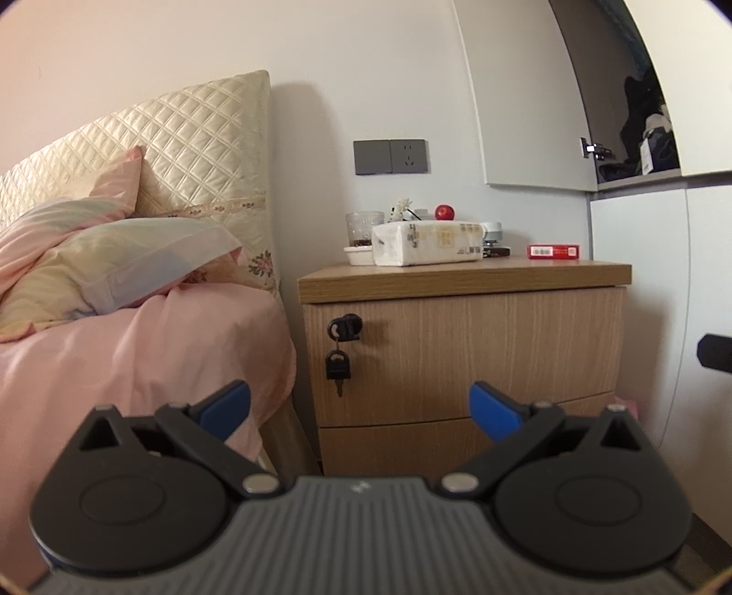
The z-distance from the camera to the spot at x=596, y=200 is 0.74 m.
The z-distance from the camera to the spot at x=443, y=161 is 0.75 m.
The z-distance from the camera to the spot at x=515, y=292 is 0.34 m.
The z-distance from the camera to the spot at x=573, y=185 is 0.73 m.
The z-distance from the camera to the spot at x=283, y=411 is 0.47 m.
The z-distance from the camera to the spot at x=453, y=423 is 0.36 m.
